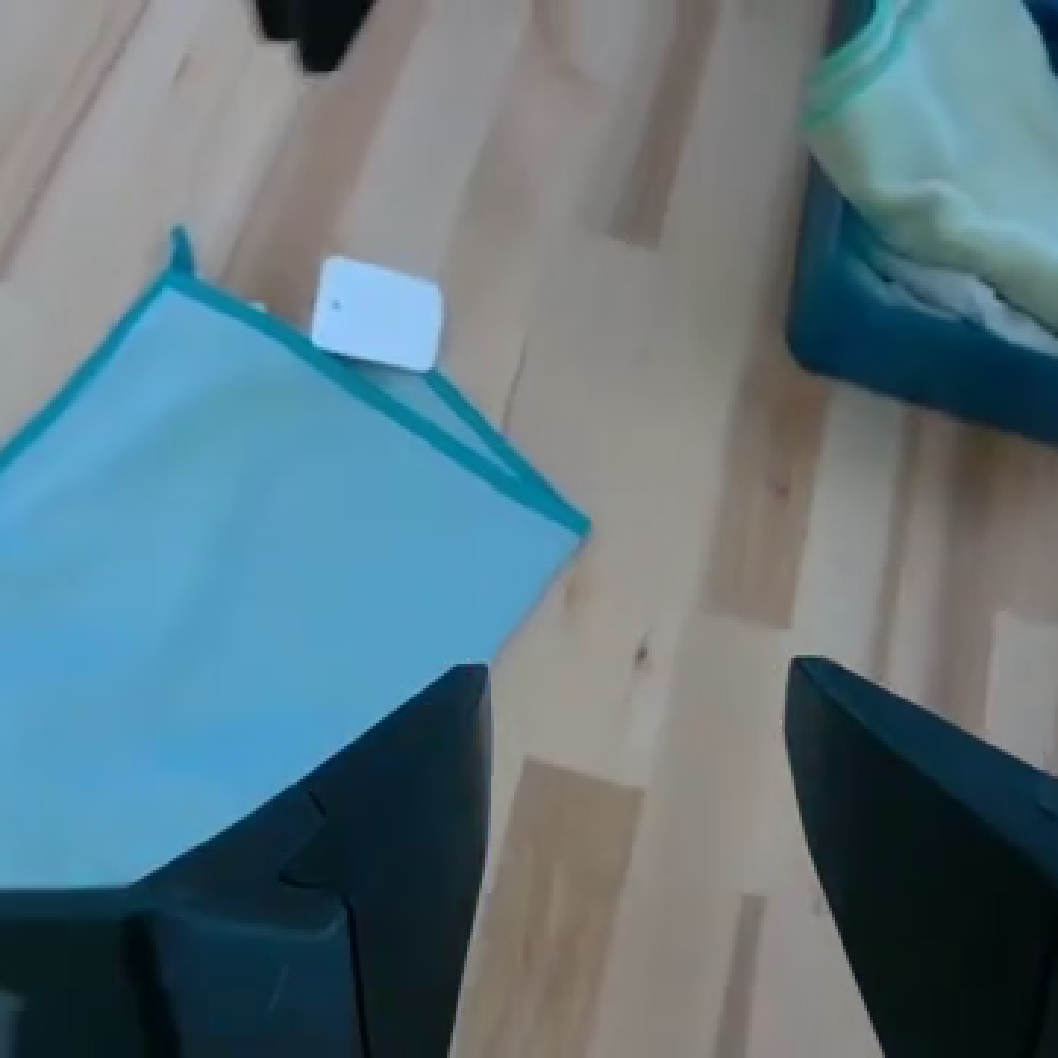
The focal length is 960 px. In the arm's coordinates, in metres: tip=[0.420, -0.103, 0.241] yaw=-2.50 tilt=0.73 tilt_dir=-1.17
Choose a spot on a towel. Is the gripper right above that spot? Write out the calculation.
Towel: at (157, 589)
Where the gripper would land: (437, 831)
Error right in the picture ≈ -0.103 m
Error up in the picture ≈ 0.082 m
Picture right, in the arm's axes = (cos(yaw), sin(yaw)) = (cos(-2.50), sin(-2.50)) = (-0.801, -0.598)
Picture up, in the arm's axes = (-sin(yaw), cos(yaw)) = (0.598, -0.801)
Move = error right · picture right + error up · picture up = -0.103 · (-0.801, -0.598) + 0.082 · (0.598, -0.801) = (0.132, -0.004) m
New position = tip + move = (0.420, -0.103) + (0.132, -0.004) = (0.552, -0.107) m
Distance to move = √(0.132² + (-0.004)²) = 0.132 m
Lined up (within 0.02 m)? 0.132 ≥ 0.02, so no
